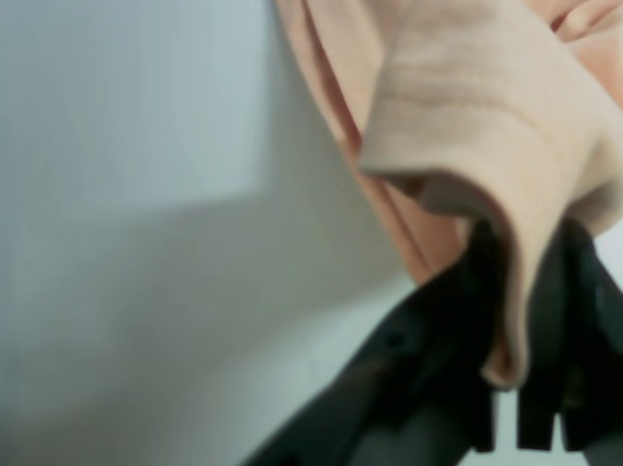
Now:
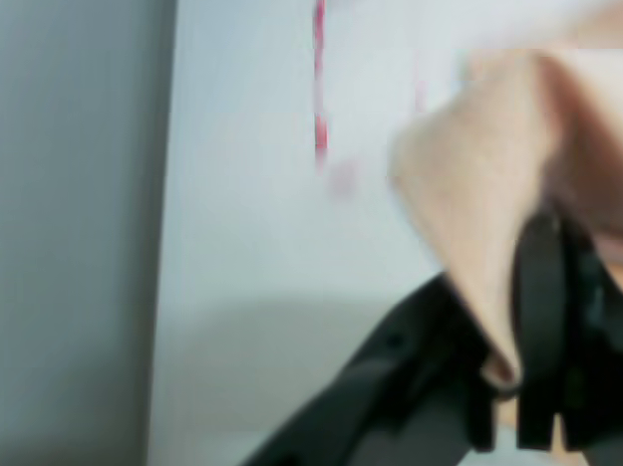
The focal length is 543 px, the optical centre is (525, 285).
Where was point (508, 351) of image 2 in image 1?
moved
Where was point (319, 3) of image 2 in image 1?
out of view
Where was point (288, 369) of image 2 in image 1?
[159, 99]
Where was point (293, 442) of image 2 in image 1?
on the gripper
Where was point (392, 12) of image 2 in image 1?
out of view
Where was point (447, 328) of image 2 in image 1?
on the gripper
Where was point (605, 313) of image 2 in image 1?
on the gripper
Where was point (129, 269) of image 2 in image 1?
out of view
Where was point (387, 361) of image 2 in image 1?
on the gripper
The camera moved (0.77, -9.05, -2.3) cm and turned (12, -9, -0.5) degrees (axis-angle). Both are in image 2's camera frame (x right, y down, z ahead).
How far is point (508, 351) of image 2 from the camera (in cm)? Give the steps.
Match in image 1: it moved, so can't triangulate
Depth by eye ≈ 9.3 cm
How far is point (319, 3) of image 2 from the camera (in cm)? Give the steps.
Match in image 1: out of view, so can't triangulate
Depth by eye ≈ 42.9 cm
